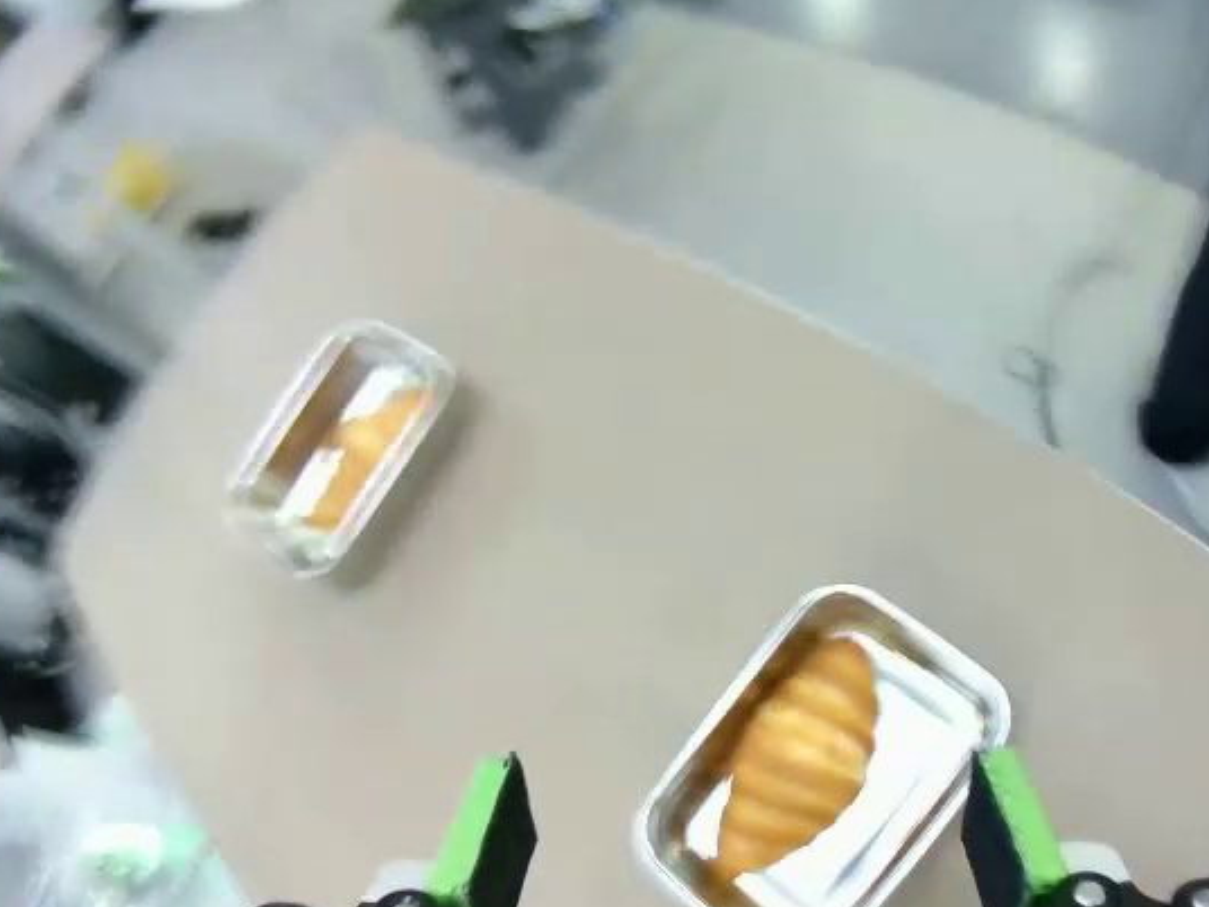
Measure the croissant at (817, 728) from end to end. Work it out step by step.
Physical size ≈ 13.5 cm
Endpoints: (748, 869), (858, 647)
Size in pixels = √((858 - 748)² + (869 - 647)²) = 248 px
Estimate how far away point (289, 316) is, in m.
0.69
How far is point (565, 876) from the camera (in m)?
0.46
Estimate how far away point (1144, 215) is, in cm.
141.8
